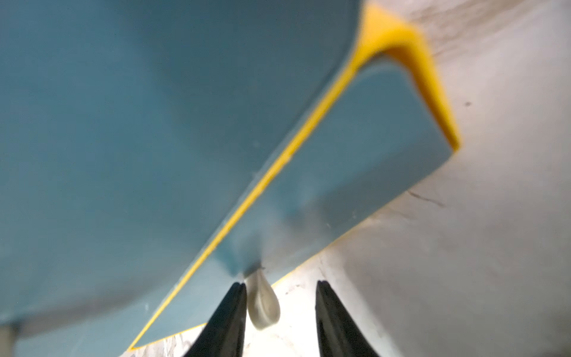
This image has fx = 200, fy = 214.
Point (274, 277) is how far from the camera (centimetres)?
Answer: 12.1
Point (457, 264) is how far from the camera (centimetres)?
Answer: 7.4
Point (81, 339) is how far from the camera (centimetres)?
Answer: 7.2
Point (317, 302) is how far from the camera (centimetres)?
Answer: 9.3
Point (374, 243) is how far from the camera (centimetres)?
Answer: 9.6
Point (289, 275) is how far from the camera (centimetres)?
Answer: 13.2
